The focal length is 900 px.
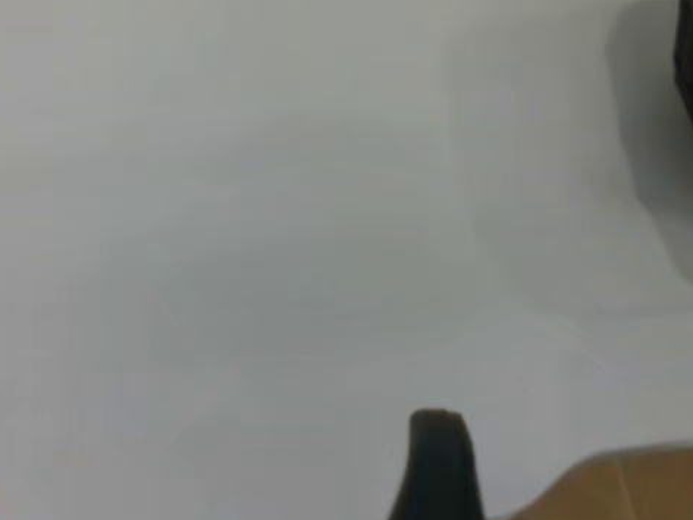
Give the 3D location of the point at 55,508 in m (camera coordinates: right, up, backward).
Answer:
(-0.147, -0.126, -0.457)

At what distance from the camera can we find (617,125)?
0.551 metres

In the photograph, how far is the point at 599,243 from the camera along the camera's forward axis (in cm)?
51.8

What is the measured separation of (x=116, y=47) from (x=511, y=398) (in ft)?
1.073

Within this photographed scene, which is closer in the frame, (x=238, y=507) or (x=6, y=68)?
(x=238, y=507)

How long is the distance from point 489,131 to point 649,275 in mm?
127

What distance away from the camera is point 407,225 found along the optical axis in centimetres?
52.3

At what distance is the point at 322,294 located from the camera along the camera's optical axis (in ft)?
1.658

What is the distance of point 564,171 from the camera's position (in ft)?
1.765

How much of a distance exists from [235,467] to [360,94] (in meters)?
0.240

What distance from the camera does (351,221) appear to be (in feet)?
1.719

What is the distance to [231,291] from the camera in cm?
50.6

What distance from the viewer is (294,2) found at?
589 millimetres

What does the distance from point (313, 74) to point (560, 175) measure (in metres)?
0.165

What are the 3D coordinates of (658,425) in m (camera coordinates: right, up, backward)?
(0.164, -0.087, -0.475)

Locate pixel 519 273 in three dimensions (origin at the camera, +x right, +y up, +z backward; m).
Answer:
(0.098, -0.008, -0.511)

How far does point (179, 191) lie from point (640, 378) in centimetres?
28.1

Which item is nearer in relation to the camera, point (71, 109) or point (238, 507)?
point (238, 507)

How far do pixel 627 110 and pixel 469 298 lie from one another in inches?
6.37

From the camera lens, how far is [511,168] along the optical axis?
21.22 inches
